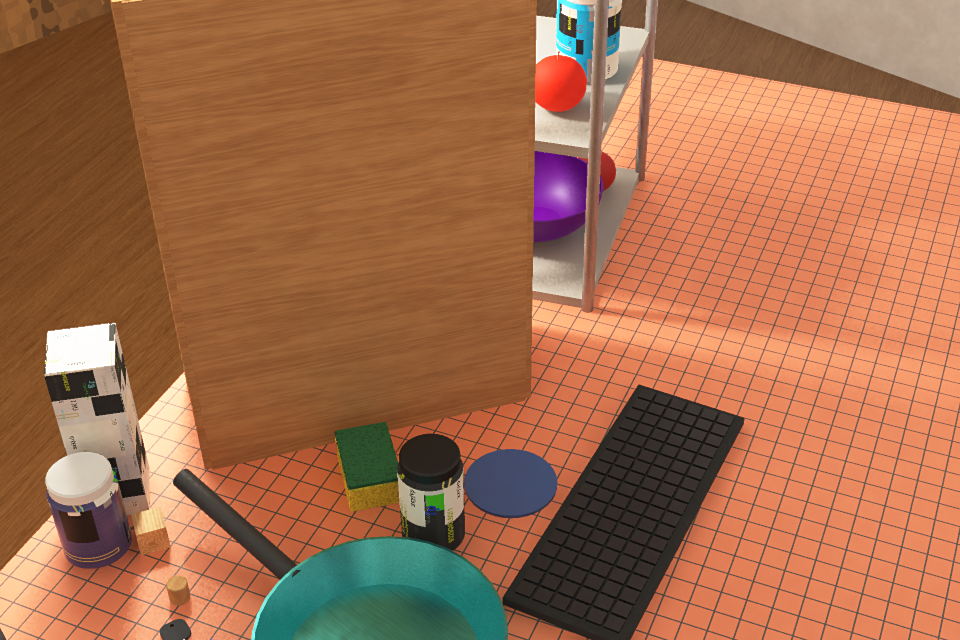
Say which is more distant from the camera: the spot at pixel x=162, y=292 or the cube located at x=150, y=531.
spot at pixel x=162, y=292
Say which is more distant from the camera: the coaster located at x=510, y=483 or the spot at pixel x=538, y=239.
spot at pixel x=538, y=239
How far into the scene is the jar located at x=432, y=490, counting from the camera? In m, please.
1.30
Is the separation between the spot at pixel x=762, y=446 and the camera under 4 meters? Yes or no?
Yes
